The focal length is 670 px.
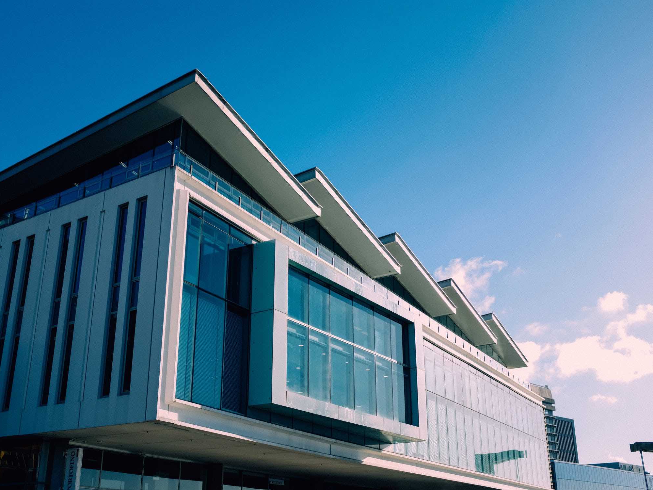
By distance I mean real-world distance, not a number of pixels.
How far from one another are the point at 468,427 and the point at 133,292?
2323cm

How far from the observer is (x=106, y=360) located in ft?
63.6

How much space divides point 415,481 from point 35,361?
20.8 meters

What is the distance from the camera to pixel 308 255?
2562 cm

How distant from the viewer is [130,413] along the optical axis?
18.1 meters

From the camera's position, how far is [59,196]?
23.4m

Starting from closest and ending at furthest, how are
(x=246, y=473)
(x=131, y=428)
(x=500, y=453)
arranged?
(x=131, y=428) → (x=246, y=473) → (x=500, y=453)

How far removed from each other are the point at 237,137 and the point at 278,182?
2933mm

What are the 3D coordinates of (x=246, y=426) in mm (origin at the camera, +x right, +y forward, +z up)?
(-2476, 20887, -5658)

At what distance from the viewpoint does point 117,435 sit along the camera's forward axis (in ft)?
64.6

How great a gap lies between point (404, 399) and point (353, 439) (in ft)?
11.8

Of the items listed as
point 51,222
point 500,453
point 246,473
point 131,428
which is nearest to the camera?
point 131,428

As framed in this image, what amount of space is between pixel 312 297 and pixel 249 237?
325 cm

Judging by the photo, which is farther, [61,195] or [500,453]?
[500,453]

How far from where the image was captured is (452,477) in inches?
1363

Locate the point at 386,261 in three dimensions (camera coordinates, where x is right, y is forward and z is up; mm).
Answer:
(3064, 34483, -844)

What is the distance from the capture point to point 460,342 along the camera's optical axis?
38305 mm

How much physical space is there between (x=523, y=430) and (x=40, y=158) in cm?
3501

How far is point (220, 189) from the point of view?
22.3 meters

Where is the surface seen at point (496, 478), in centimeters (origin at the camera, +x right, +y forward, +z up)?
(990, 3942, -1360)

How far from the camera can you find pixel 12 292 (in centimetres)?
2312

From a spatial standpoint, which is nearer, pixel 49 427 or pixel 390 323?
pixel 49 427

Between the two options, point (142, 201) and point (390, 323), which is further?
point (390, 323)
